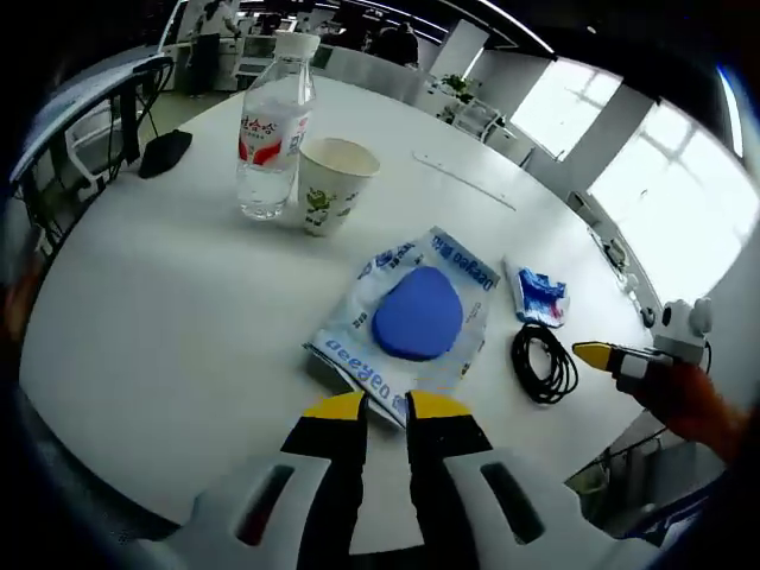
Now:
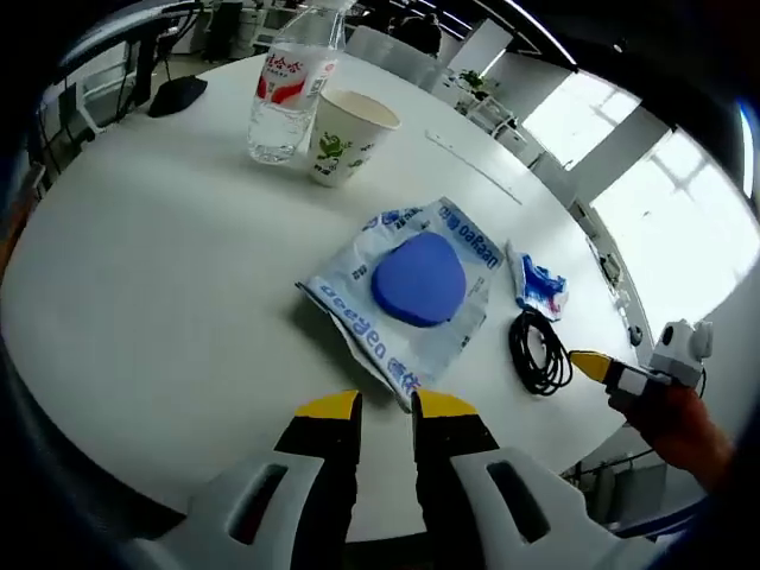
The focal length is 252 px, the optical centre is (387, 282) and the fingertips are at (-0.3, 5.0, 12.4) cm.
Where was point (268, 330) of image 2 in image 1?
[277, 381]
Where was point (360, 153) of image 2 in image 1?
[346, 203]
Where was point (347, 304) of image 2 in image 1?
[351, 354]
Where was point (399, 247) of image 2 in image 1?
[395, 287]
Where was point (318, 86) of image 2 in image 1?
[296, 142]
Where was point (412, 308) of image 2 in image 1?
[412, 345]
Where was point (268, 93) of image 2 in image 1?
[250, 155]
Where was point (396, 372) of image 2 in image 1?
[400, 407]
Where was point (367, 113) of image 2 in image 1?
[347, 164]
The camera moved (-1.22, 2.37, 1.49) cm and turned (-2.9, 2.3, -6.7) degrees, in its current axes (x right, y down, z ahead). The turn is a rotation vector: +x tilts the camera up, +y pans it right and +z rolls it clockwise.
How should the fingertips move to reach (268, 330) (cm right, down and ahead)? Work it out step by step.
Same point in image 1: (277, 381)
Lens distortion: too large to triangulate
Estimated depth ≈ 13.4 cm
Right of the camera ≈ -6.9 cm
Down from the camera ≈ 2.8 cm
Offset = (right, down, depth) - fingertips = (-6.9, 2.8, 13.4) - (-0.3, 5.0, 12.4) = (-6.6, -2.2, 1.0) cm
Between the fingers? no
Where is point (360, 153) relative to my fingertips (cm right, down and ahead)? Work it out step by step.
Same point in image 1: (346, 203)
Lens distortion: too large to triangulate
Estimated depth ≈ 18.9 cm
Right of the camera ≈ -2.2 cm
Down from the camera ≈ -10.7 cm
Offset = (right, down, depth) - fingertips = (-2.2, -10.7, 18.9) - (-0.3, 5.0, 12.4) = (-1.9, -15.7, 6.5) cm
Between the fingers? no
